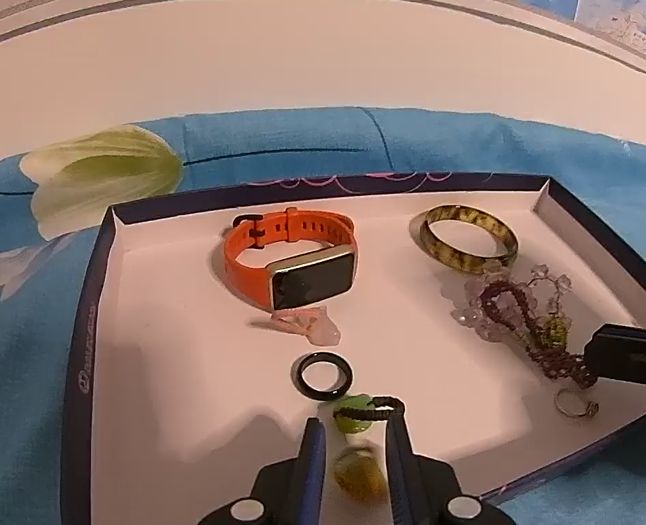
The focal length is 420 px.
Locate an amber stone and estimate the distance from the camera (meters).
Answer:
(358,472), 0.126 meters

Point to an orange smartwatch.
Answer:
[292,262]

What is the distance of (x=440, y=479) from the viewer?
3.24 inches

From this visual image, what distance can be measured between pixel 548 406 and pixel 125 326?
19.3cm

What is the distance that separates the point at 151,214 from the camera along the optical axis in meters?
0.217

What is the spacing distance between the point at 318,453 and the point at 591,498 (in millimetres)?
115

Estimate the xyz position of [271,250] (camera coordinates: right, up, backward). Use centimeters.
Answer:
(-2.8, 0.7, -22.6)

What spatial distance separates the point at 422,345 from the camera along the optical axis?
179 mm

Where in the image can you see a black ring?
[323,374]

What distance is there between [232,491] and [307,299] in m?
0.093

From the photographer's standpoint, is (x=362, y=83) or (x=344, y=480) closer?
(x=344, y=480)

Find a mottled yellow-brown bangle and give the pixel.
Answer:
(468, 238)

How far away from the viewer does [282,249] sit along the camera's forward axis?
227mm

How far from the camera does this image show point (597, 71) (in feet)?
1.079

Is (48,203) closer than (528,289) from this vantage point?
No

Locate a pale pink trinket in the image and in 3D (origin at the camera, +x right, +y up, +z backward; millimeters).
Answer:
[305,322], at (-8, -26, -180)

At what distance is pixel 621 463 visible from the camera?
13.0 cm

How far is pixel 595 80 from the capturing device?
0.336m

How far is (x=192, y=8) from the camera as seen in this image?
0.238 meters

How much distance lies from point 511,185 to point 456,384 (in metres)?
0.171

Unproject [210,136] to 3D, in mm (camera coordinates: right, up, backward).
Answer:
(-79, 90, -278)

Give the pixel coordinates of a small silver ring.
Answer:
(574,406)

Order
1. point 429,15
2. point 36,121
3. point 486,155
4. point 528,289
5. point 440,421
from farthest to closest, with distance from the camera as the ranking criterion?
point 486,155
point 429,15
point 36,121
point 528,289
point 440,421
